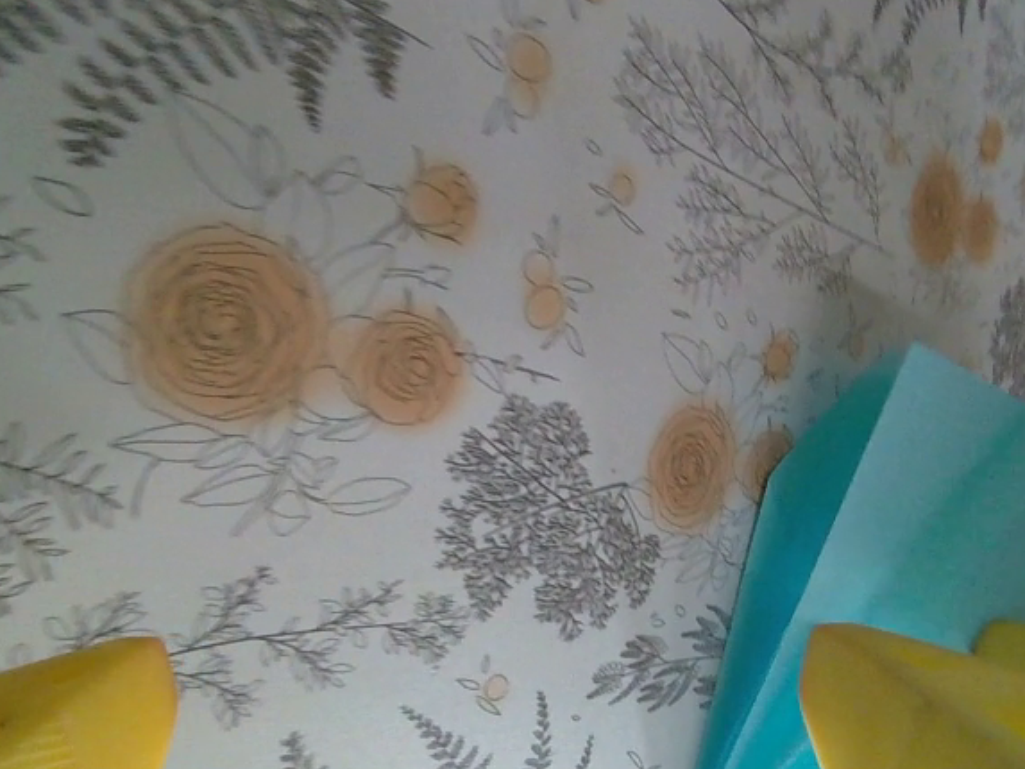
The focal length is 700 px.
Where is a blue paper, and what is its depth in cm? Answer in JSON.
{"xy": [898, 524], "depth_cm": 22.3}
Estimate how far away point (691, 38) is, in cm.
20.1
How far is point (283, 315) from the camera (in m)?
0.146
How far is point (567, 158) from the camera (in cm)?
18.2
